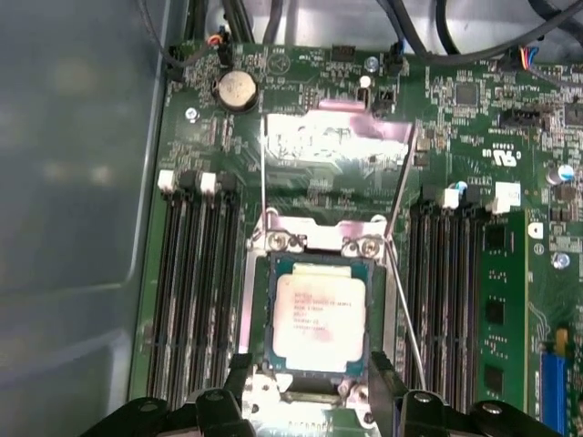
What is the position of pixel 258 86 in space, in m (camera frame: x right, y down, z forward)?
(-0.017, -0.073, 0.194)

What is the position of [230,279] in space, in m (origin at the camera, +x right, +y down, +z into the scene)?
(-0.030, 0.028, 0.181)

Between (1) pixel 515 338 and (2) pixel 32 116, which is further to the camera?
(1) pixel 515 338

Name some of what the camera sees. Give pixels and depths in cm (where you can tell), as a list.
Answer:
- cover (337, 140)
- levers (262, 182)
- cpu (321, 314): 17.2 cm

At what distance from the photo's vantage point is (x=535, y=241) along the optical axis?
0.18 metres

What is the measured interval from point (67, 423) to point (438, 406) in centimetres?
13.5

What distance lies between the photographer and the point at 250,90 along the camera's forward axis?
18.9cm

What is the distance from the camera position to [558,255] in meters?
0.18

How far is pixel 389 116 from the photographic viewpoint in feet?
0.62

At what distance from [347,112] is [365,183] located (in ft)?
0.19

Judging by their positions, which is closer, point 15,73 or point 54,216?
point 15,73

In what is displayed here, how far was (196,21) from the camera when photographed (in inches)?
8.50

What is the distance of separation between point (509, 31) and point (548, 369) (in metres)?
0.19

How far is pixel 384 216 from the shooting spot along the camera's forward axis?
0.609ft

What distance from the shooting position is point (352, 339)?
17.1cm

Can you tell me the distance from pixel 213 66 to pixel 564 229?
8.01 inches

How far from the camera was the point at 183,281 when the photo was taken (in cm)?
18.1
